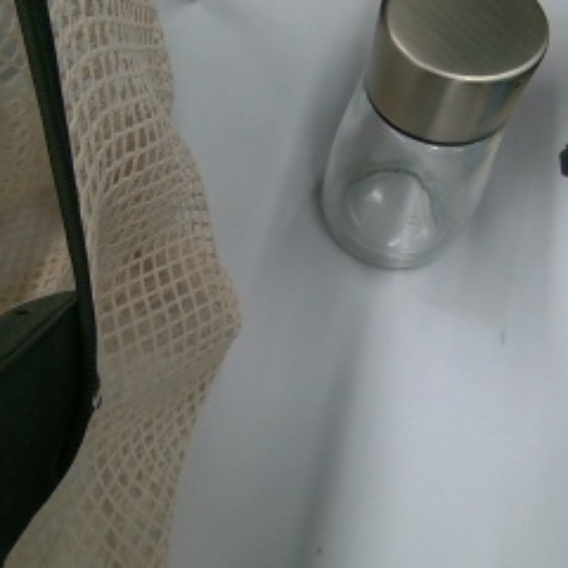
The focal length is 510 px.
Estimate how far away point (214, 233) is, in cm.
23.9
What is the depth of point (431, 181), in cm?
18.6
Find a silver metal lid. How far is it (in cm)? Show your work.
Position in the image: (457, 48)
Edge pixels: (368, 72), (531, 72)
Span in the image = 531 - 368 = 163 px
Real span ≈ 4.8 cm
Depth = focal length × real span / span in the image = 510 × 4.8 / 163 = 15.0 cm
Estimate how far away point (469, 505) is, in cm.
19.5
